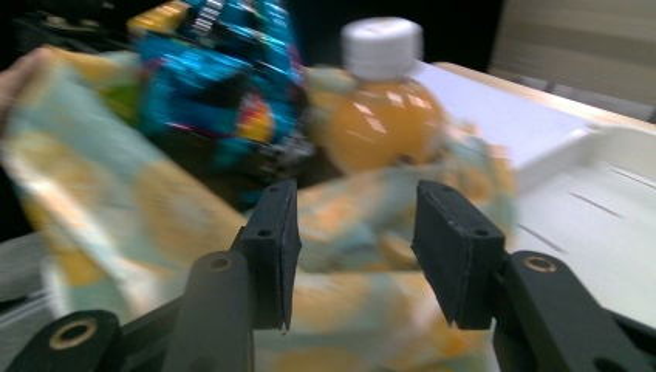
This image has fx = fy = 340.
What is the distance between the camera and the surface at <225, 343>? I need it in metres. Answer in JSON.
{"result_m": 0.047}

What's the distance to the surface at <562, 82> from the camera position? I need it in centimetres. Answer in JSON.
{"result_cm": 138.3}

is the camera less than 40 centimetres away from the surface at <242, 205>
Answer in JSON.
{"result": true}

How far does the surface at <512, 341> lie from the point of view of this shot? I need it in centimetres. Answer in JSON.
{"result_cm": 6.4}

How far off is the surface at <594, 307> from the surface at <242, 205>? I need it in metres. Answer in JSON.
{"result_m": 0.139}

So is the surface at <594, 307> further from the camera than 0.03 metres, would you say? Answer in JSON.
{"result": true}

